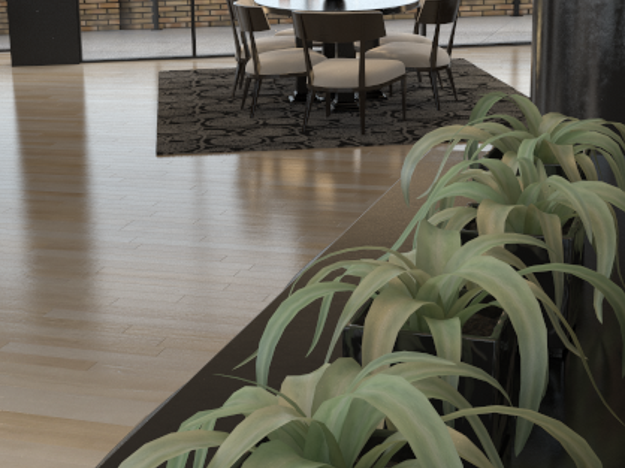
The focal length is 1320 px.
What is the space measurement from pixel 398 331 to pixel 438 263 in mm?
150

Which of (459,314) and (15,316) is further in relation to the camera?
(15,316)

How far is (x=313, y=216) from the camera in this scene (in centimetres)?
665

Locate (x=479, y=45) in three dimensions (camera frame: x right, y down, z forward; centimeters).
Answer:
(158, -180, 1286)

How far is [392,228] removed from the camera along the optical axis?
2.22 m

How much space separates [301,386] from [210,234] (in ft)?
17.4

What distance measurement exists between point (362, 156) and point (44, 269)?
2.77 m

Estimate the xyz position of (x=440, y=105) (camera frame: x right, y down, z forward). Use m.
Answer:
(0.91, -0.92, 9.63)

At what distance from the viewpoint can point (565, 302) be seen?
5.28 ft

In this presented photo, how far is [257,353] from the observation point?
1257 millimetres

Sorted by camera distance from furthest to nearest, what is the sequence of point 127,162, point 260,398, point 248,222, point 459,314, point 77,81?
1. point 77,81
2. point 127,162
3. point 248,222
4. point 459,314
5. point 260,398

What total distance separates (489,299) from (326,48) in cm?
901

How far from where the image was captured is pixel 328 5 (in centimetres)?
928

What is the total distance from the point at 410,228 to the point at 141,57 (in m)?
11.2

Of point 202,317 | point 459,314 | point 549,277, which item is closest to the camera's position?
point 459,314

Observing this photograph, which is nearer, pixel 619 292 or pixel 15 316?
pixel 619 292

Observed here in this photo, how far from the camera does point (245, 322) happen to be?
16.6 feet

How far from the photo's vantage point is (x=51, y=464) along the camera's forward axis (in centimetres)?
383

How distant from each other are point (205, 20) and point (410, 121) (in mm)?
4155

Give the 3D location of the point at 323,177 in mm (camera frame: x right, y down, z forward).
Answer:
(58, -320, 7505)

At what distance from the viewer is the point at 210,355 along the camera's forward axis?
472 centimetres

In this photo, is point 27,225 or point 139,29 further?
point 139,29

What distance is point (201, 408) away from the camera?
1467mm
